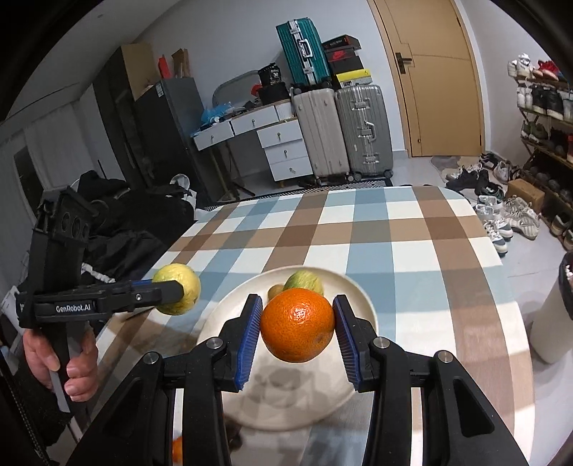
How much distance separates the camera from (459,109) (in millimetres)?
1360

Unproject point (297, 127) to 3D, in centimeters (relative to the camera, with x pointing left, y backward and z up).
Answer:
(-0.4, -150.4, 91.7)

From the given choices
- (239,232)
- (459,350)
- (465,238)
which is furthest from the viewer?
(239,232)

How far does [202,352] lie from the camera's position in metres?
0.07

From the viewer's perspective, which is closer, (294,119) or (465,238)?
(465,238)

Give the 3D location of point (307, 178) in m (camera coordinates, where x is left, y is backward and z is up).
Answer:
(-0.090, -1.803, 0.587)

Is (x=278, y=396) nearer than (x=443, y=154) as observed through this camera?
Yes

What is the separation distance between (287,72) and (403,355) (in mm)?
2050

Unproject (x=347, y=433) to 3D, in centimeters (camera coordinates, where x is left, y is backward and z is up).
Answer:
(-4.3, -13.5, -15.8)

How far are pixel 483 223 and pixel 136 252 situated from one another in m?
1.44

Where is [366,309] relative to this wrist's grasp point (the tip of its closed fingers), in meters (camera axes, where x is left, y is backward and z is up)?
(-0.070, -0.082, -0.026)

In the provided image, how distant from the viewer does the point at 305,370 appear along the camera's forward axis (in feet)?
0.64

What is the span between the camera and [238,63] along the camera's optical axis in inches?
61.35

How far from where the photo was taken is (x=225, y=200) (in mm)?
2127

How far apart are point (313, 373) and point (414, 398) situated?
10.1 cm

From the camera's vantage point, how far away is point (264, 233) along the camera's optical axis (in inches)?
17.28

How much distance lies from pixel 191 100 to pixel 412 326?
99.90 inches

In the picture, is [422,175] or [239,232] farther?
[422,175]

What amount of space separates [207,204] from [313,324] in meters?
2.27

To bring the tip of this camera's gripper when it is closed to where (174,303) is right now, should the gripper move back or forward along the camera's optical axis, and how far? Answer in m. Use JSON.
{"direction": "forward", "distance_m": 0.041}

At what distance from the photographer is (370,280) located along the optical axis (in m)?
0.27

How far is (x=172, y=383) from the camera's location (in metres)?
0.06

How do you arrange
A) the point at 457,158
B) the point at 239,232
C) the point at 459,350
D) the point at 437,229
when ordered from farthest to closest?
the point at 457,158
the point at 239,232
the point at 437,229
the point at 459,350

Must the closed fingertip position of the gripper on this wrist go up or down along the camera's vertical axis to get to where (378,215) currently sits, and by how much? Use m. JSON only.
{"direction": "up", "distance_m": 0.096}

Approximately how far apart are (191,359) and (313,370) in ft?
0.52

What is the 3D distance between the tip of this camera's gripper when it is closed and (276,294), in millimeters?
132

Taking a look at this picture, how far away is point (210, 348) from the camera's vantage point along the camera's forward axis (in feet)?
0.25
